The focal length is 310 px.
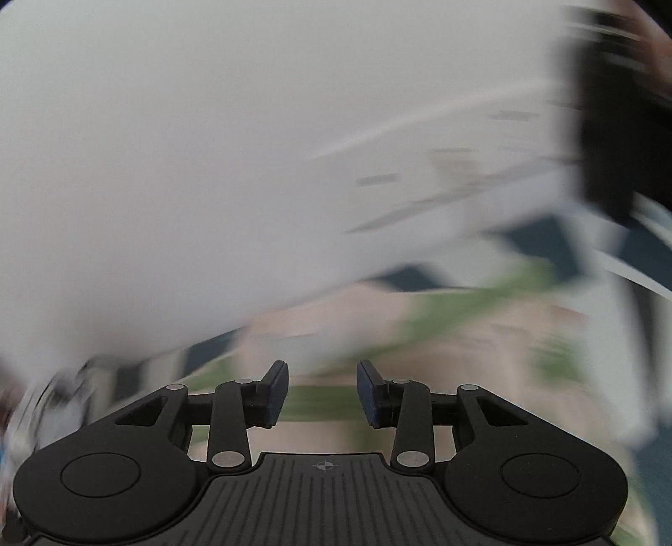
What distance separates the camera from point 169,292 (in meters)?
0.386

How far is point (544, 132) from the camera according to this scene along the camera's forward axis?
0.259 metres

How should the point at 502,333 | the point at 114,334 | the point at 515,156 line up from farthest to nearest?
the point at 114,334 → the point at 515,156 → the point at 502,333

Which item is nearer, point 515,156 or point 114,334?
point 515,156

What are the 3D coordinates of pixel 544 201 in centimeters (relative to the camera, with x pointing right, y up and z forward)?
(28.3, 11.6, 31.4)

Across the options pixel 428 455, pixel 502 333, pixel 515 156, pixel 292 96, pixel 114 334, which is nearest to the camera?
pixel 428 455

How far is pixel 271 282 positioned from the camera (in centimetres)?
38.3

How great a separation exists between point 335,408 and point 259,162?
23.8cm

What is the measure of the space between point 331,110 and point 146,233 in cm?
24.5

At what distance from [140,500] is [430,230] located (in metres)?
0.358

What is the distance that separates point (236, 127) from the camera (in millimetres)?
265

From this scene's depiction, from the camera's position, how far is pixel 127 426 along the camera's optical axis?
0.061 m

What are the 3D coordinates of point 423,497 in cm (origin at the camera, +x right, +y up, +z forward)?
(1.8, -3.6, 4.6)

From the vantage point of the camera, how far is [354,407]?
24.6 centimetres

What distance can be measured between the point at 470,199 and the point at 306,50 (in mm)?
233

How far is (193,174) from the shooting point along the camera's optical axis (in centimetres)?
29.1

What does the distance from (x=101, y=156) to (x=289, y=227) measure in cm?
23.2

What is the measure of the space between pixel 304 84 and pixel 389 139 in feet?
0.318

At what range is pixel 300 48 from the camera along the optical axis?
21.9 cm

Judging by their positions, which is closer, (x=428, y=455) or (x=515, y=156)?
(x=428, y=455)

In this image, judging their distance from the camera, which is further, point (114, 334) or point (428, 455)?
point (114, 334)

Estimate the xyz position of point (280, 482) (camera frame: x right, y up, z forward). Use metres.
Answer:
(-0.007, -0.035, 0.051)

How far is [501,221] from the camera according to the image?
0.331 meters
